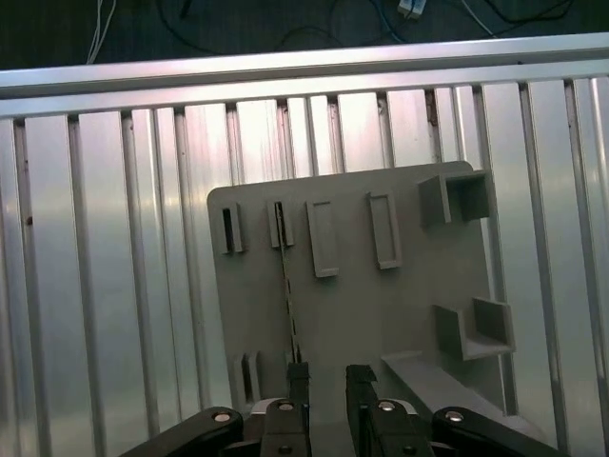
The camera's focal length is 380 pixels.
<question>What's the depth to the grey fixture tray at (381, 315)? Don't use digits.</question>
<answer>Twenty-nine centimetres.</answer>
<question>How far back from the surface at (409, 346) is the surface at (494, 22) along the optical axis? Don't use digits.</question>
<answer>Ninety centimetres.</answer>
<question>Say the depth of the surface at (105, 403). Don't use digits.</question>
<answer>Twenty-eight centimetres.</answer>
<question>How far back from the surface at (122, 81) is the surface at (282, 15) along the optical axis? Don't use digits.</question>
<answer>Eighty-four centimetres.</answer>
